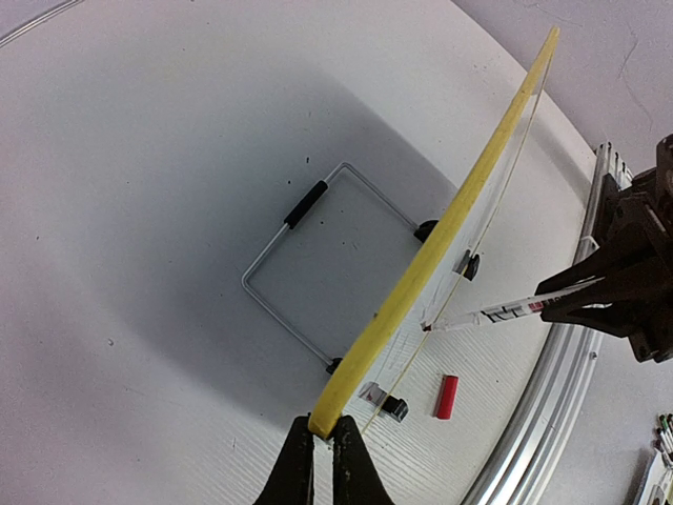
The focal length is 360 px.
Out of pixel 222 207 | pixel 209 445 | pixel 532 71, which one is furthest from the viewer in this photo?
pixel 222 207

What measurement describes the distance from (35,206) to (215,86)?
0.684ft

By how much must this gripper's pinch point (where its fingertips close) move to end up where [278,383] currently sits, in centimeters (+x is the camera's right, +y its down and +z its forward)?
(-3.8, 5.3, 16.5)

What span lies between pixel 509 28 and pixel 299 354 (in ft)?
2.297

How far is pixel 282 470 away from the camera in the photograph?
0.216 ft

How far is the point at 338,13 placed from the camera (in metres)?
0.434

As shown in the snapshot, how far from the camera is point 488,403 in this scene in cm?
31.2

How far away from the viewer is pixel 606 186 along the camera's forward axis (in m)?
0.509

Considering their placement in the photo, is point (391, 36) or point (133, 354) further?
point (391, 36)

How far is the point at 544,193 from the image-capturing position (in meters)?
0.451

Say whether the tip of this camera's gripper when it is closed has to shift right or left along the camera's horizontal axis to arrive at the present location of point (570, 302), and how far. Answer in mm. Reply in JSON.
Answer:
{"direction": "right", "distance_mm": 136}

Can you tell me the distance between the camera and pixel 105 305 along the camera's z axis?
0.233 meters

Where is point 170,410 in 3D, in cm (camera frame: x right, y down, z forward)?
(-11.4, 12.0, 22.6)

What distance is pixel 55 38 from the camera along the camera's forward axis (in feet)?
0.930

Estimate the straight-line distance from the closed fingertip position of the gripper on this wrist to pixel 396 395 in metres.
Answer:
0.215

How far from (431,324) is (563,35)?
0.608 meters

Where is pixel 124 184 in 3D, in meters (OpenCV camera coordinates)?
(-0.172, -0.052, 0.267)

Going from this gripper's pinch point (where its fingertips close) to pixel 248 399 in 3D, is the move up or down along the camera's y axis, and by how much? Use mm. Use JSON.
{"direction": "down", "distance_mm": 63}

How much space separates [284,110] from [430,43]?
0.301 metres

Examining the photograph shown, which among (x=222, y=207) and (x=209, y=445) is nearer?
(x=209, y=445)

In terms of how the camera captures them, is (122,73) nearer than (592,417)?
Yes

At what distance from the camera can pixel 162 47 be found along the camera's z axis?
32.3 centimetres

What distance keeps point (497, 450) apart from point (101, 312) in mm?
385

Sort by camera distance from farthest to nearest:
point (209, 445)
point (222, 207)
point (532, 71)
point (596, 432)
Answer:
point (596, 432) > point (222, 207) > point (209, 445) > point (532, 71)

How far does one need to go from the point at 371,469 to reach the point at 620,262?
0.191m

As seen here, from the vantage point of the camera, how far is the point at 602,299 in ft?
0.522

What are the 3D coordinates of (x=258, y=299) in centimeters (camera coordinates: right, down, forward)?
(-5.4, 4.2, 27.6)
